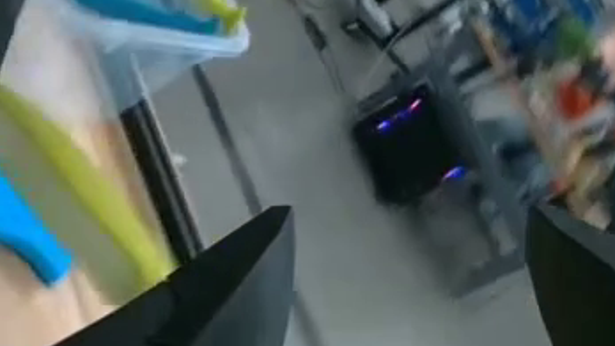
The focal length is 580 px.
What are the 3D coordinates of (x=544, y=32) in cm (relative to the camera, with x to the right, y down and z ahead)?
(145.7, -85.7, 335.3)

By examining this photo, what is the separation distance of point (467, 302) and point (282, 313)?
3.367 m

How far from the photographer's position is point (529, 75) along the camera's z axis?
3.083 m

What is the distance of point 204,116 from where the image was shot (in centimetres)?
219.9

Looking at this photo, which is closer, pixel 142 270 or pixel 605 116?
pixel 142 270

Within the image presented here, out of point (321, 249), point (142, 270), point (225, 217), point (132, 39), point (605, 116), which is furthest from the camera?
point (605, 116)

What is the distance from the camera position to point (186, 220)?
50.9 centimetres

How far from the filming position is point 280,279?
0.095 m

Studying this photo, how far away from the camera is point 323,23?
11.474 ft

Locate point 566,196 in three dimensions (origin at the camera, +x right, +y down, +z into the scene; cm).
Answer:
(129.2, 11.7, 277.1)

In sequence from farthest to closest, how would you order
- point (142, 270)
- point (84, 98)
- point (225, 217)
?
point (225, 217) → point (84, 98) → point (142, 270)

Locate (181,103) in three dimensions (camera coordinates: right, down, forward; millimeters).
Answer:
(-447, -252, 2116)

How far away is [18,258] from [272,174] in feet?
6.520

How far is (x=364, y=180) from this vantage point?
3.014m

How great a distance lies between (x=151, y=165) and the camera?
513mm

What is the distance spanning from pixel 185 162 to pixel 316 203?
72.7 cm

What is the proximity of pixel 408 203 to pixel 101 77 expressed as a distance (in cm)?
272.9

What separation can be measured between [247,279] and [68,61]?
0.360 metres

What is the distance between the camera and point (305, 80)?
2989 mm

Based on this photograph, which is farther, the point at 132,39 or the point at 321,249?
the point at 321,249

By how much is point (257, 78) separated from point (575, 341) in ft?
8.510

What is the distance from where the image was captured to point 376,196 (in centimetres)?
303.2

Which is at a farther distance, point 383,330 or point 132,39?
point 383,330
